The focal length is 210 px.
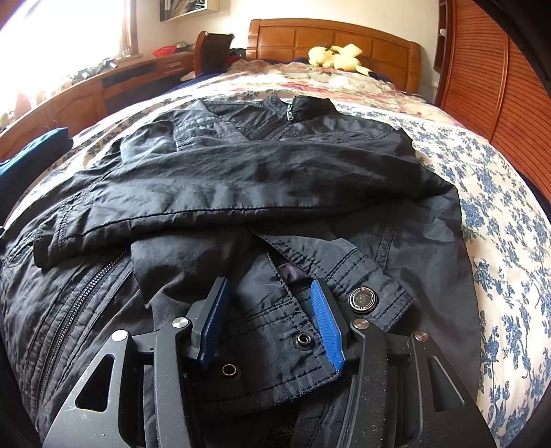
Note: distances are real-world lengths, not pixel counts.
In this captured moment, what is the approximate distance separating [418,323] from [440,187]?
158 millimetres

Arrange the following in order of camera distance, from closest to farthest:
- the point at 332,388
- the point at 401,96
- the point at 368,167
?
the point at 332,388 → the point at 368,167 → the point at 401,96

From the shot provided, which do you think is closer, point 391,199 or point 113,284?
point 113,284

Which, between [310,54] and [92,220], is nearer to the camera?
[92,220]

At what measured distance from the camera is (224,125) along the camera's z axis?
302mm

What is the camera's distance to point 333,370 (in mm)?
78

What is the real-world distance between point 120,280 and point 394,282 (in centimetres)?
16.4

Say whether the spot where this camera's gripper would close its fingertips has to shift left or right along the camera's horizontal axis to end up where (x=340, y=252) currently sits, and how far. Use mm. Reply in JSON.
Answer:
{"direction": "right", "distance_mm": 42}

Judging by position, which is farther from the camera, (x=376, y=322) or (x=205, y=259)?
(x=205, y=259)

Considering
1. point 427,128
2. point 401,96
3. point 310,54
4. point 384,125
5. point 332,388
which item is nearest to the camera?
point 332,388

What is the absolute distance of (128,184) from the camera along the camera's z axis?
0.559ft

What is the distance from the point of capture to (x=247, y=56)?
137.6 cm

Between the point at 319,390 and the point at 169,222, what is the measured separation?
129 mm

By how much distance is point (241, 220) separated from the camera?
5.52 inches

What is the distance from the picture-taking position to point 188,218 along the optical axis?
0.13 m

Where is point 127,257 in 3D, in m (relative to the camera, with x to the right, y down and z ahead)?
(-0.096, 0.019, 0.120)

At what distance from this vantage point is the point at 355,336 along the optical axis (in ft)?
0.23

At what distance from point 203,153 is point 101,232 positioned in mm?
110

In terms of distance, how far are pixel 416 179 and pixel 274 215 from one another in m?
0.15

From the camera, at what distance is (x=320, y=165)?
161 millimetres

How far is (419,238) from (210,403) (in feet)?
0.58

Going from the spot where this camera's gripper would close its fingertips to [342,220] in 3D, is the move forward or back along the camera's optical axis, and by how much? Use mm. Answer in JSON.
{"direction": "forward", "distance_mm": 34}

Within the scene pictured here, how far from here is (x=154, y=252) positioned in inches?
4.46

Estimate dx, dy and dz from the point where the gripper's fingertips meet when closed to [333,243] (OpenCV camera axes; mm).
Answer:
(39, -27, 2)

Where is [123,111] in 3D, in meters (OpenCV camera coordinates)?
(-0.562, -0.451, 0.576)

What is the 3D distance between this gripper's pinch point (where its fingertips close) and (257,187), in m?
0.07

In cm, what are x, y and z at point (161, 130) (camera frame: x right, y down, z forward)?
(-19.8, -18.0, 32.3)
